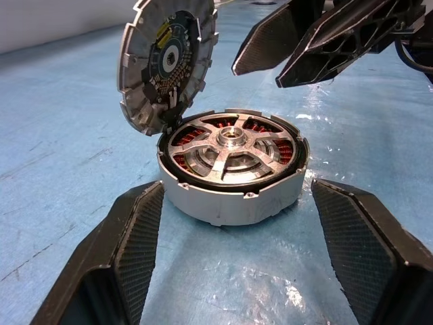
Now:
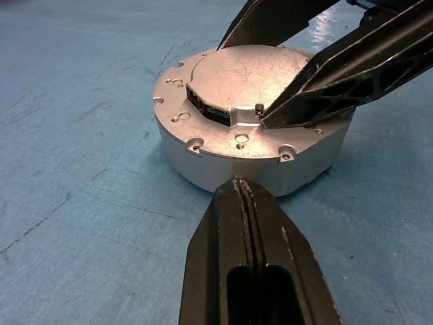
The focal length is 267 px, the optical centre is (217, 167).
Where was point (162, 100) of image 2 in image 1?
moved
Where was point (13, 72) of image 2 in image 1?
[33, 120]
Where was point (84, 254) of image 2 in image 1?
hidden
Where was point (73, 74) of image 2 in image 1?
[83, 124]
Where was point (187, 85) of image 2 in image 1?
moved
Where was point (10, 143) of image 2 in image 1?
[26, 182]
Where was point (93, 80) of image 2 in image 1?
[99, 129]
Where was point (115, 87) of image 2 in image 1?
[117, 136]
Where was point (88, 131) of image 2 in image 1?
[92, 173]
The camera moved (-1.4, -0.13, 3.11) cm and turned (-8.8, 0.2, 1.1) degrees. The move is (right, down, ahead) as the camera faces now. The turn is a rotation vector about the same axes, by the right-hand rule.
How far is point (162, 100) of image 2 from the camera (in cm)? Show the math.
Match in image 1: it moved, so can't triangulate
Depth by eye ≈ 12.3 cm
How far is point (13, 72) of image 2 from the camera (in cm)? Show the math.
Match in image 1: (33, 120)
Lens distortion: too large to triangulate
Depth by eye ≈ 22.5 cm
